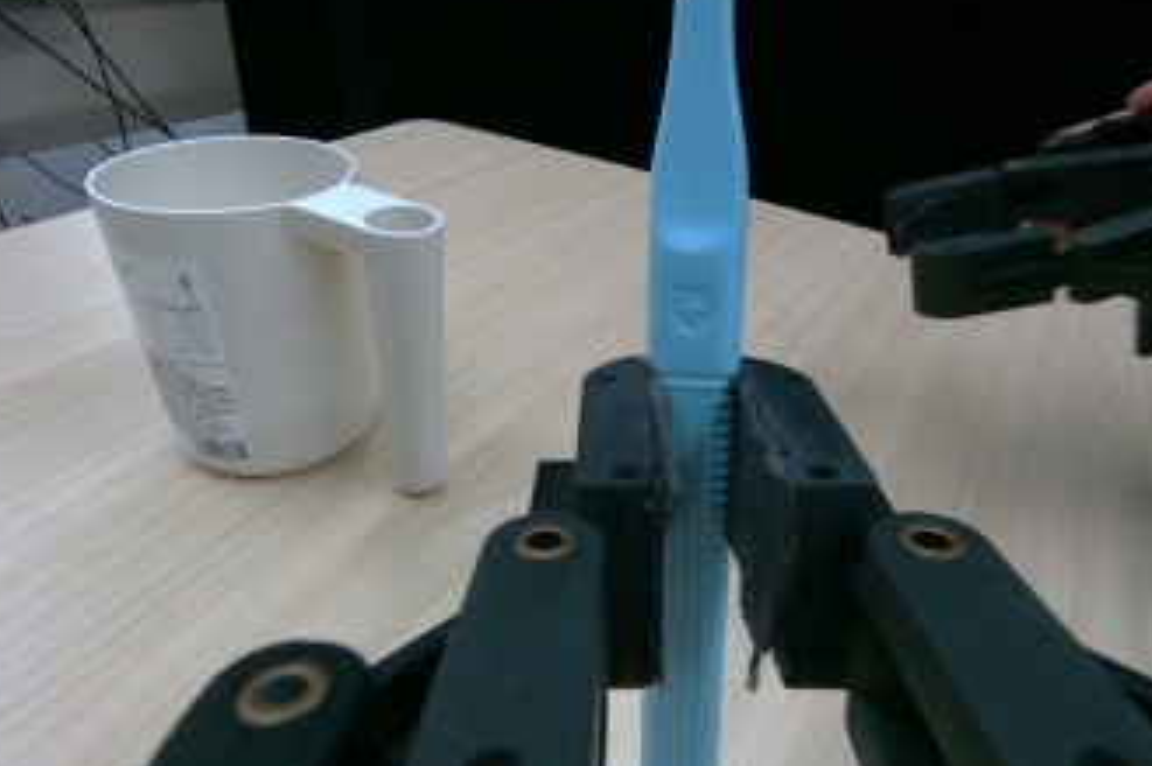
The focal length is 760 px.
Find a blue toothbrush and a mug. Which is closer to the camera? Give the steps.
Blue toothbrush: pixel (698, 162), depth ~ 8.7 cm
Mug: pixel (278, 260), depth ~ 21.5 cm
Compare the depths: 8.7 < 21.5
Answer: blue toothbrush
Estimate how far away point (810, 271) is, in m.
0.442
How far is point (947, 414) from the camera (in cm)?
32.9
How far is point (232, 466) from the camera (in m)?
0.250
